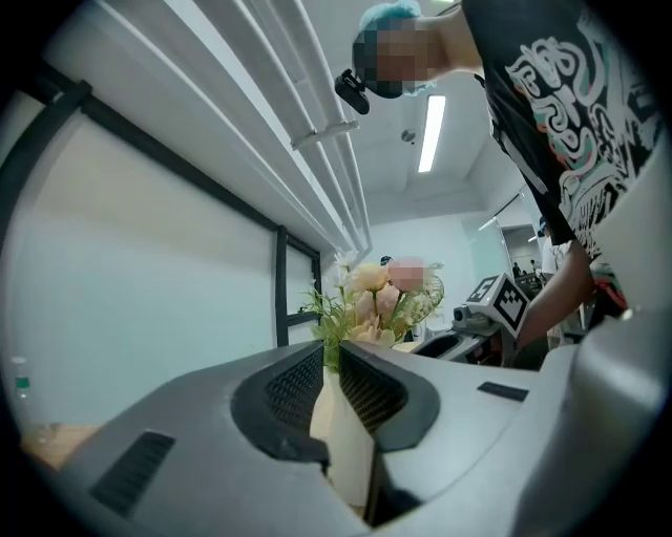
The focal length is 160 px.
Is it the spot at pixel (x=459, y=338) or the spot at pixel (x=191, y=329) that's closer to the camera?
The spot at pixel (x=459, y=338).

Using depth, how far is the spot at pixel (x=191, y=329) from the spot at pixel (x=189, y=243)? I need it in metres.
~0.456m.

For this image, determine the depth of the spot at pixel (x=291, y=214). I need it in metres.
~1.303m.

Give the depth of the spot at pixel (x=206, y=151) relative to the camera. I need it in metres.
~0.576m.

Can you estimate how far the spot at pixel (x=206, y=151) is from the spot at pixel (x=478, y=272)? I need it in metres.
~4.008m.

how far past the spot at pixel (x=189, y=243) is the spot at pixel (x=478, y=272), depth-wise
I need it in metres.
~1.793m.

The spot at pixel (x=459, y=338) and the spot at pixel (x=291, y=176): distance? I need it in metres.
~1.383m.

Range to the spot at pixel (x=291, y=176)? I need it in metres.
~1.158m.

